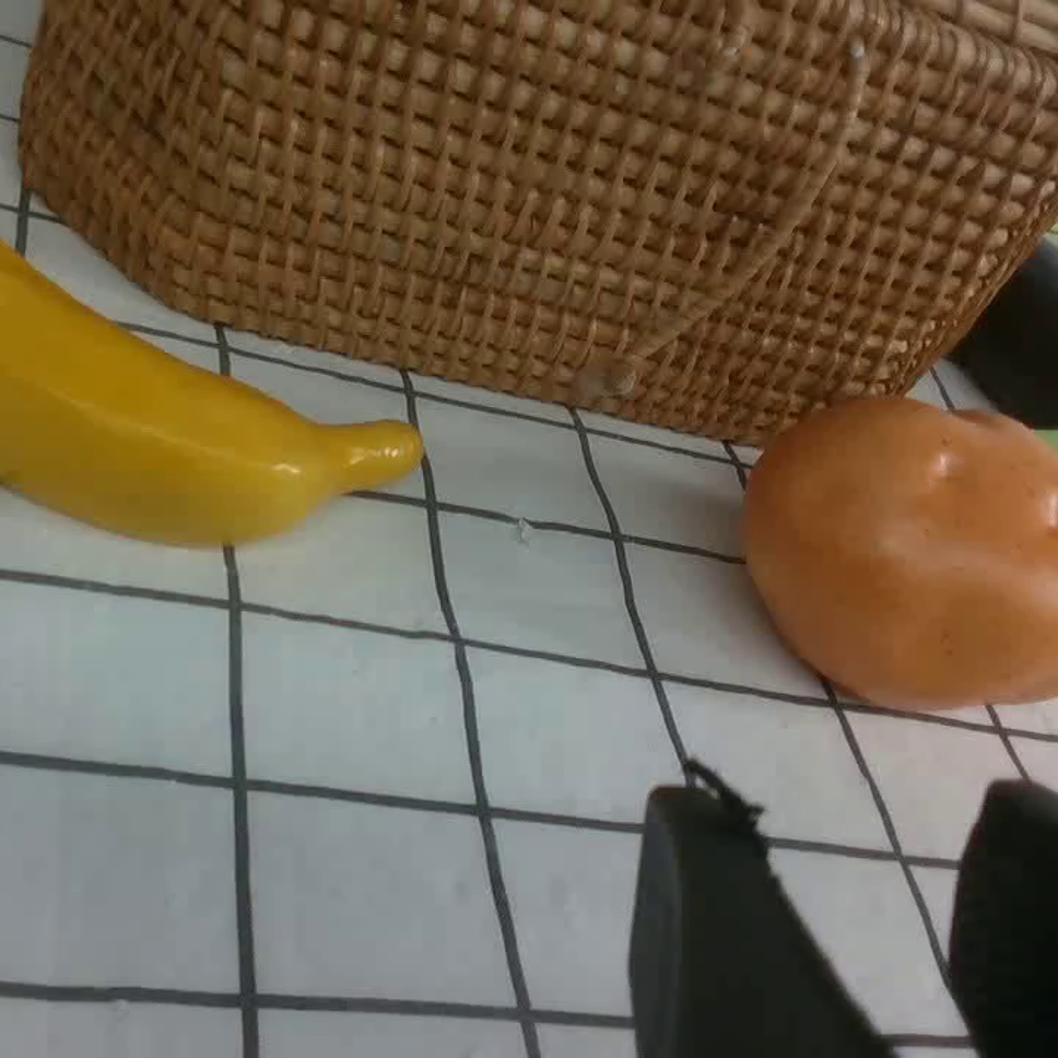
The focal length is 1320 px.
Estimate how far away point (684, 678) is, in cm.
28.8
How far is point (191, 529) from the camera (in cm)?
25.6
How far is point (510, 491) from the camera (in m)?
0.310
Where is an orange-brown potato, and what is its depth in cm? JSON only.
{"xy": [939, 570], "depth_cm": 26.6}
